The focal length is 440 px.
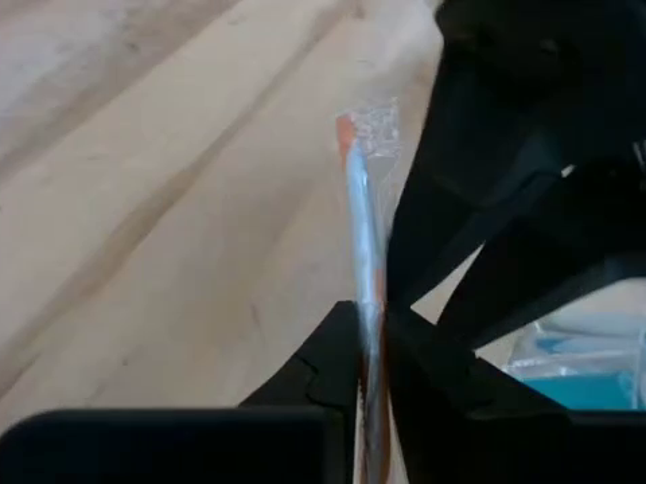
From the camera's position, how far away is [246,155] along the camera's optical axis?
0.212 metres

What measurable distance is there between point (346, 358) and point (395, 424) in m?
0.027

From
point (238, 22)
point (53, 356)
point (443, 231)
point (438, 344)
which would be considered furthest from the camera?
point (238, 22)

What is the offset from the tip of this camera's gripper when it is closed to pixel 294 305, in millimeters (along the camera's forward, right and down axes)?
(90, -25, 10)

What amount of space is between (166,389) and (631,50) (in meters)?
0.164

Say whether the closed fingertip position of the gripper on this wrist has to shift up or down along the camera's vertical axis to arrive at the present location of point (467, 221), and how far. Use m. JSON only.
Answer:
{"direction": "up", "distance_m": 0.024}

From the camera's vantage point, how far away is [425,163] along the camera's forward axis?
0.107m

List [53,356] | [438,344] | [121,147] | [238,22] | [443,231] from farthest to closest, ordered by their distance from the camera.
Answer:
[238,22] > [121,147] > [53,356] > [443,231] > [438,344]

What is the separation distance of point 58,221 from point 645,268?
0.618ft

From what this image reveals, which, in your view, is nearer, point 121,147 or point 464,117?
point 464,117

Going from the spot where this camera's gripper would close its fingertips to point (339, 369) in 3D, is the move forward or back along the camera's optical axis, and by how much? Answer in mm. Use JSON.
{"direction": "back", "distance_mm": 40}

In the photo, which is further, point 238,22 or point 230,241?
point 238,22

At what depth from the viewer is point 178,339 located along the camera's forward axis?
16.6 cm

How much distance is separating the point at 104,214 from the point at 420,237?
124 mm

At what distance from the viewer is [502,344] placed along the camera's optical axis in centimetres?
27.8

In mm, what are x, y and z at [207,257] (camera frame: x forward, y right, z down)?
(184, -49, 7)

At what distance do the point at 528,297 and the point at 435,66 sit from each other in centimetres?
27.3

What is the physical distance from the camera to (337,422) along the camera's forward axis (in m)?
0.039

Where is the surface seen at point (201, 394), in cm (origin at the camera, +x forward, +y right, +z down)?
(16.4, -4.6, 5.8)

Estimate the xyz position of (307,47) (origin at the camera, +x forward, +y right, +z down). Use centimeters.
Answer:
(26.4, -0.9, -11.9)

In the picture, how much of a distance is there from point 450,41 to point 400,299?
6.7cm

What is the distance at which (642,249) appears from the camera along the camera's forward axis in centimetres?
11.4

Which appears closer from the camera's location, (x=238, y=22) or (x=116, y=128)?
(x=116, y=128)

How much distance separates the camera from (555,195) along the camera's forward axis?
134 mm

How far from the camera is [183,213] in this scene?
0.602ft

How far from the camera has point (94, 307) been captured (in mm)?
153

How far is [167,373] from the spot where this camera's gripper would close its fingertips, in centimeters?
9.1
